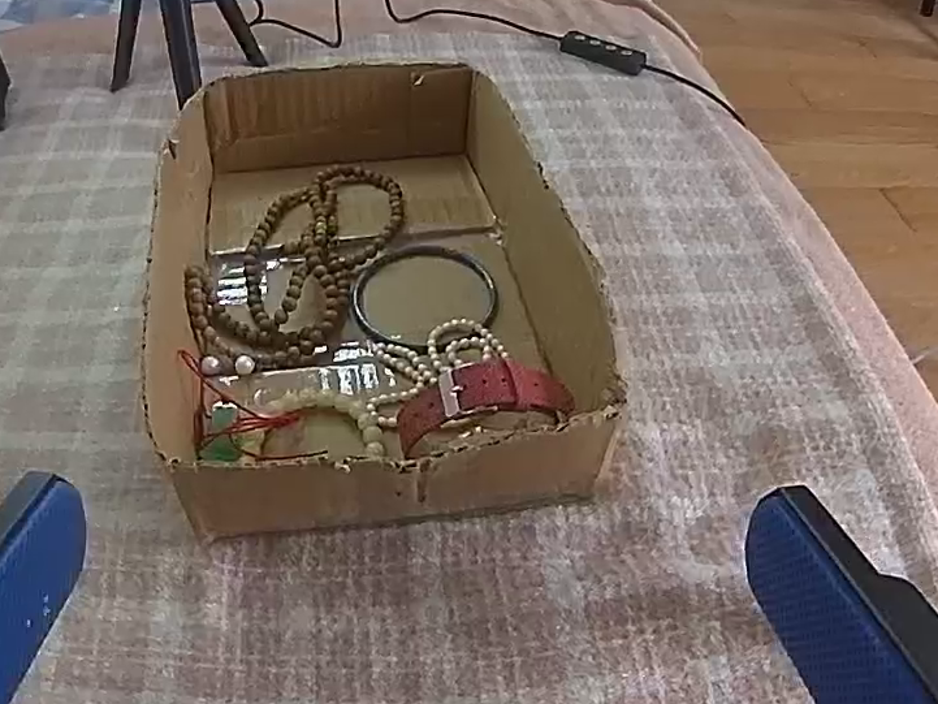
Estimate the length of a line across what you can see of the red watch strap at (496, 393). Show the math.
Actual size: about 5.8 cm
Edges: (397, 421), (556, 378)
Apparent size = sqrt((556 - 397)^2 + (421 - 378)^2) = 165 px
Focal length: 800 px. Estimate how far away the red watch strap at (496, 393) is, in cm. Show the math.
Depth = focal length * actual size / apparent size = 800 * 5.8 / 165 = 28.1 cm
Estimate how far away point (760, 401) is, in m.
0.334
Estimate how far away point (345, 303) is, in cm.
38.3
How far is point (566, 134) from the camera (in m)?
0.508
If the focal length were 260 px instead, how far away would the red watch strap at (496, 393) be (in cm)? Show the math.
Depth = focal length * actual size / apparent size = 260 * 5.8 / 165 = 9.1 cm
